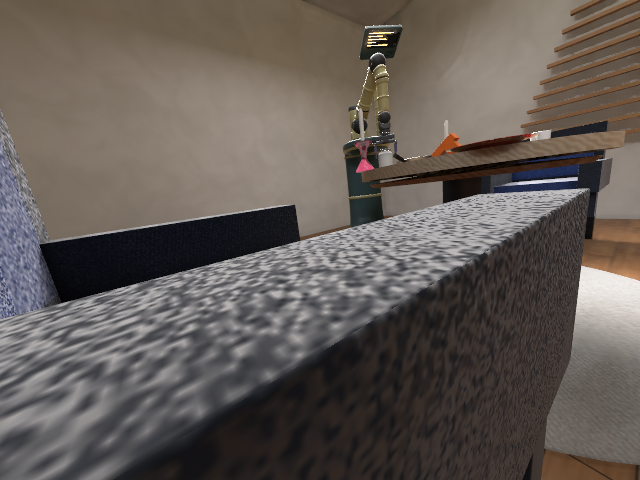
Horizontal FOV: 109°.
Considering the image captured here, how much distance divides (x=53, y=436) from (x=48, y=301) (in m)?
0.569

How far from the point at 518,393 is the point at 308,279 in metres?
0.157

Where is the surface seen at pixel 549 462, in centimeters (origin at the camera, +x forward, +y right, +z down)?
(53.6, 53.5, 51.9)

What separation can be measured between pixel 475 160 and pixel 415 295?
2.959 ft

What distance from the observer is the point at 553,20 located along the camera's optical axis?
250.5cm

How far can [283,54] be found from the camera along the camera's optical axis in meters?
3.252

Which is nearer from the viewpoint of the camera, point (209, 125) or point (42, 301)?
point (42, 301)

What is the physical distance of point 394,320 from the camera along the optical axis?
0.057 m

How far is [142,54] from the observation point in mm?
2383

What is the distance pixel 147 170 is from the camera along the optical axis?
2499mm

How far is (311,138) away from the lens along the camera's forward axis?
11.972ft

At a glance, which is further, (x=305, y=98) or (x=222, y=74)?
(x=305, y=98)

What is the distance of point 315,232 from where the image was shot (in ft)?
12.702

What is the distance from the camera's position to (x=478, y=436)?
0.103m

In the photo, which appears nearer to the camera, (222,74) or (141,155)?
(141,155)

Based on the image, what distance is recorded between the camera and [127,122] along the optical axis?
236.7 cm

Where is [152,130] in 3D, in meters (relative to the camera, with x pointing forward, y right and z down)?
(2.490, -1.816, -1.187)

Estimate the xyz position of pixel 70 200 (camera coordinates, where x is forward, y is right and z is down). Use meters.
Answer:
(2.186, -2.375, -0.376)

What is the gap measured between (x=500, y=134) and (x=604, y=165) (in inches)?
73.33

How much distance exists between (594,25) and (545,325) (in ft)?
13.189

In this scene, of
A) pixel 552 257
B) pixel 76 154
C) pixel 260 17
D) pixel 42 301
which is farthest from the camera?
pixel 260 17

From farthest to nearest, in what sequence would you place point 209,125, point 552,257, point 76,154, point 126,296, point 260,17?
point 260,17, point 209,125, point 76,154, point 552,257, point 126,296

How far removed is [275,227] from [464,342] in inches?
24.92
